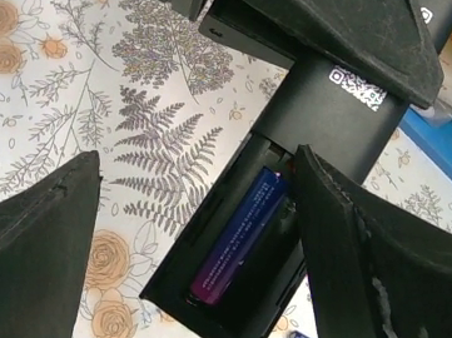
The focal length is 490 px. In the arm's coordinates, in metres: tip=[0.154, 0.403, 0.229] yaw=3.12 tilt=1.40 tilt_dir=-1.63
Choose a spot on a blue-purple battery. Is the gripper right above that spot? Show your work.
Blue-purple battery: pixel (266, 194)
Where the gripper would land: (124, 283)
Error right in the picture: about 0.020 m
Error up in the picture: about -0.010 m (measured in the arm's xy plane; from this camera angle, the point appears above the landing spot)
Picture right, in the arm's axes = (cos(yaw), sin(yaw)) = (cos(3.12), sin(3.12)) = (-1.000, 0.022)
Picture up, in the arm's axes = (-sin(yaw), cos(yaw)) = (-0.022, -1.000)
Move = error right * picture right + error up * picture up = 0.020 * (-1.000, 0.022) + (-0.010) * (-0.022, -1.000) = (-0.020, 0.010) m
Goal = tip + move = (0.154, 0.403) + (-0.020, 0.010) = (0.134, 0.413) m
Distance to move = sqrt((-0.020)^2 + 0.010^2) = 0.022 m
Lined up (within 0.02 m)? 0.022 >= 0.02, so no
